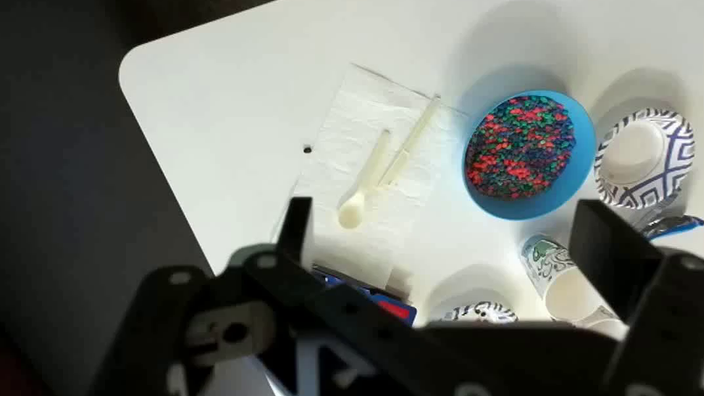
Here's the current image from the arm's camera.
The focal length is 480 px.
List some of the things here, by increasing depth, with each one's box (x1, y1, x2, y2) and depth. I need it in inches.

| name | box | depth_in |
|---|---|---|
| white paper towel | [294, 66, 468, 288] | 24.4 |
| blue bowl | [461, 90, 596, 220] | 24.8 |
| patterned paper cup | [519, 234, 602, 322] | 24.9 |
| white plastic spoon | [338, 129, 390, 229] | 26.4 |
| patterned paper bowl | [593, 108, 695, 209] | 27.5 |

